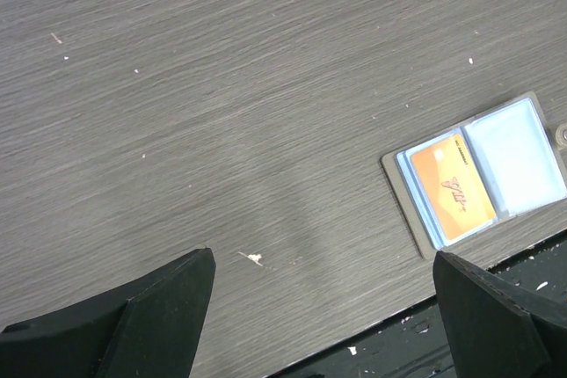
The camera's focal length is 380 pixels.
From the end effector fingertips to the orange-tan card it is 9.1 inches.
